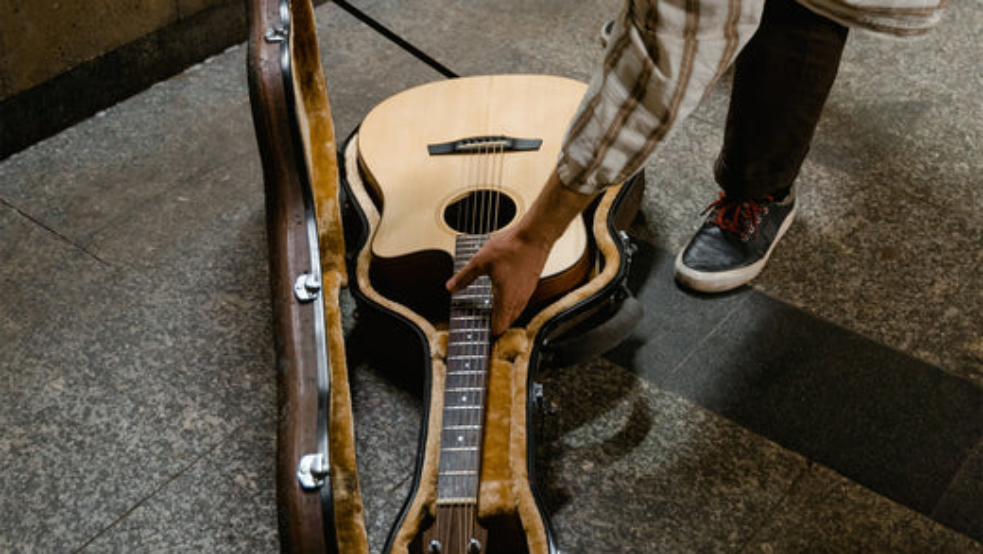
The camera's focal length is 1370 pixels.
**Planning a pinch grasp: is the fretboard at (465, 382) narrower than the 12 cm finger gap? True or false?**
true

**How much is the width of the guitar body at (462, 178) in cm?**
about 41 cm

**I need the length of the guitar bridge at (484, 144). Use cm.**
about 18 cm

